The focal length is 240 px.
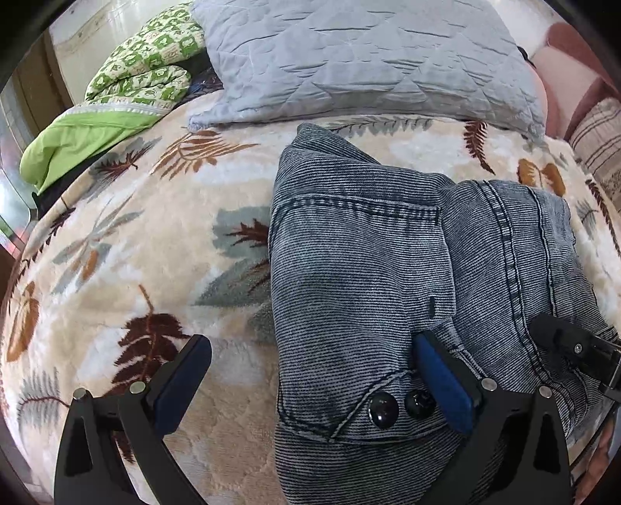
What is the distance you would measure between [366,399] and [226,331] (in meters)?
0.09

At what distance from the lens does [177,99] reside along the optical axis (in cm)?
32.2

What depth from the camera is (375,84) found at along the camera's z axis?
23.5 cm

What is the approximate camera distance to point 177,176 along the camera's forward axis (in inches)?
8.97

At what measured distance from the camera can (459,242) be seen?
10.9 centimetres

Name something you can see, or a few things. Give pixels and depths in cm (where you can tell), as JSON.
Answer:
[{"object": "leaf-print blanket", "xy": [117, 253], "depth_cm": 17.3}, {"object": "faded grey-blue corduroy pants", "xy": [361, 272], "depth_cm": 9.7}, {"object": "grey pillow", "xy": [349, 58]}]

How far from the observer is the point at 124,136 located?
0.28m

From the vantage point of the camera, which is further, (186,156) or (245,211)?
(186,156)

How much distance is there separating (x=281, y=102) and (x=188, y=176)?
0.491 feet

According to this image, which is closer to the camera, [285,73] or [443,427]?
[443,427]

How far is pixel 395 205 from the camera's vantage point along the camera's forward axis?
0.374 ft

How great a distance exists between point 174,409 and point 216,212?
0.16 m

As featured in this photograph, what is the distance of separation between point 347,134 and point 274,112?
0.10 m

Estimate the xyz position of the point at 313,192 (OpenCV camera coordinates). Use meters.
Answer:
(0.002, -0.036, 0.110)

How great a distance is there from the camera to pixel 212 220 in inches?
7.26

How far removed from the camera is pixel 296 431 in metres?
0.07

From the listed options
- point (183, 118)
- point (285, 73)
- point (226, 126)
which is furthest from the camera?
point (183, 118)

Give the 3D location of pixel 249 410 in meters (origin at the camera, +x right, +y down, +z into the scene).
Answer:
(-0.032, 0.076, 0.107)
